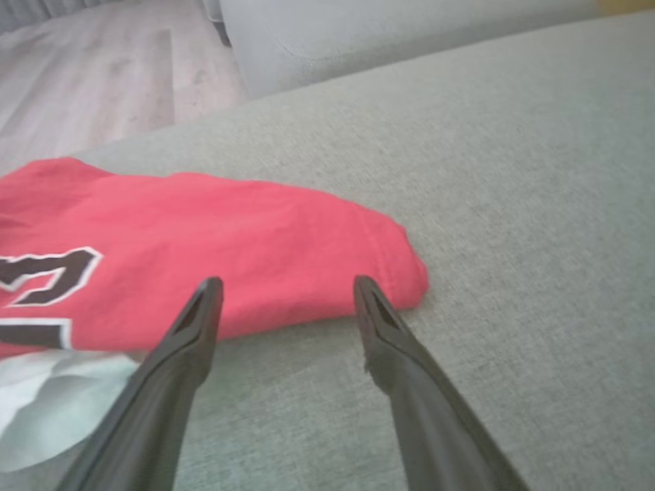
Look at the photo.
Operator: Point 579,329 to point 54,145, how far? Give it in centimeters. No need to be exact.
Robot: 144 centimeters
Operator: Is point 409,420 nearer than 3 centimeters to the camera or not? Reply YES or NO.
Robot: NO
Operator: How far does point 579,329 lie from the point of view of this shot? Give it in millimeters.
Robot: 148 millimeters
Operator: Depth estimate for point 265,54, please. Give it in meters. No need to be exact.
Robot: 0.59 meters
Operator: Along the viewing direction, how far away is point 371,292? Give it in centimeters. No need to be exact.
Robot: 10 centimeters
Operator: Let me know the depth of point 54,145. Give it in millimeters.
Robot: 1047 millimeters
